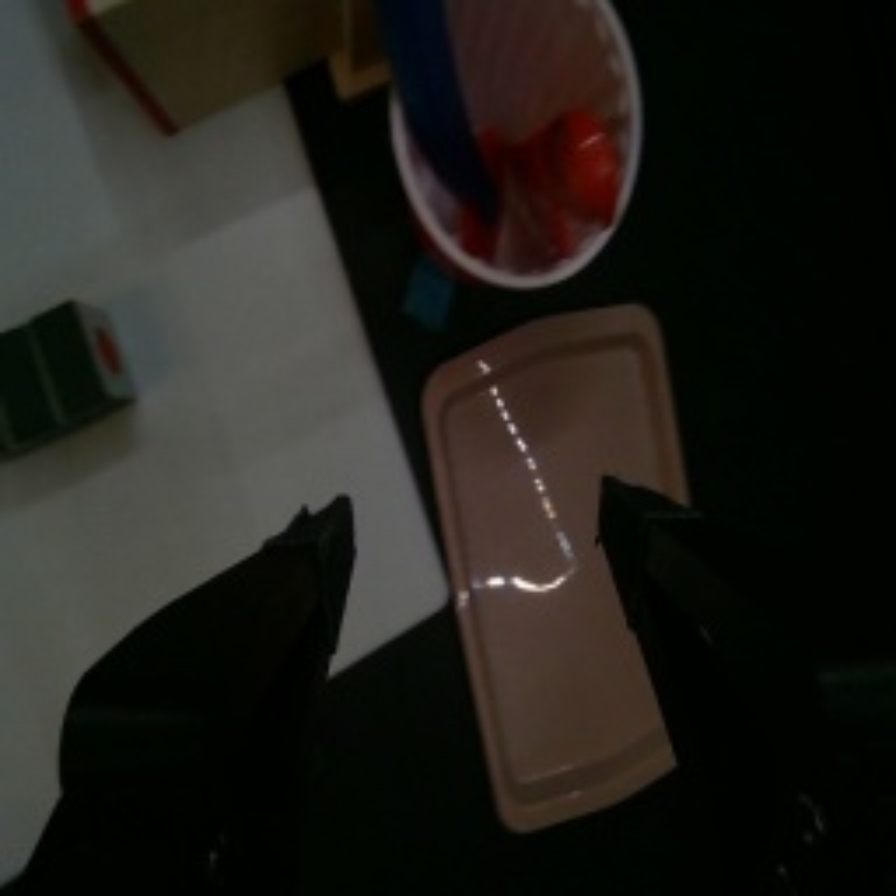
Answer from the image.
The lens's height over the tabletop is 0.32 m.
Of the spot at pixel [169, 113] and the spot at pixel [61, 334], the spot at pixel [61, 334] is higher.
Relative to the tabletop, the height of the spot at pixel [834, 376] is 0.00 m.
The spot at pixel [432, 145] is 0.09 m above the tabletop.
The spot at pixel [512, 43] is 0.06 m above the tabletop.
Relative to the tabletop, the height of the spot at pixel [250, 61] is 0.03 m.
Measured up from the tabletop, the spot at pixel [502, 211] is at 0.04 m.
